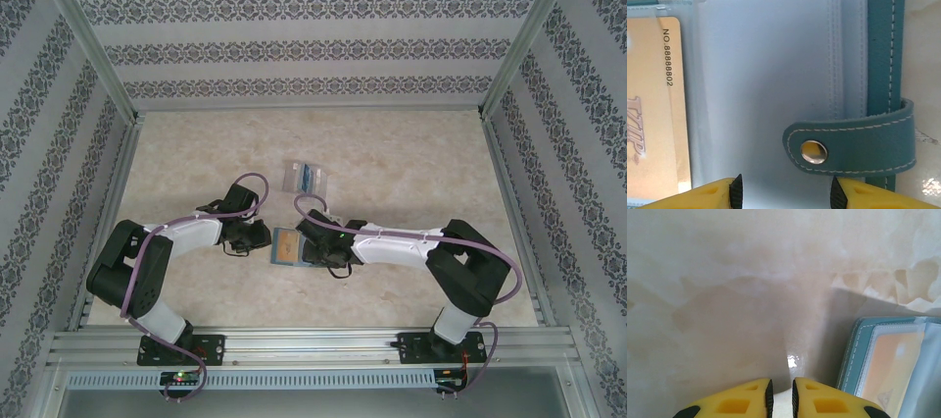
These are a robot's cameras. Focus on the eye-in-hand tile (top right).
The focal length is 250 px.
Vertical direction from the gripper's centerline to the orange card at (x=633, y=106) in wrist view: Up.
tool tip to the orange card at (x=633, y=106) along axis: 0.03 metres.
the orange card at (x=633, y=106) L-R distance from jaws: Left by 0.07 metres.
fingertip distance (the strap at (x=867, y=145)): 0.04 metres.
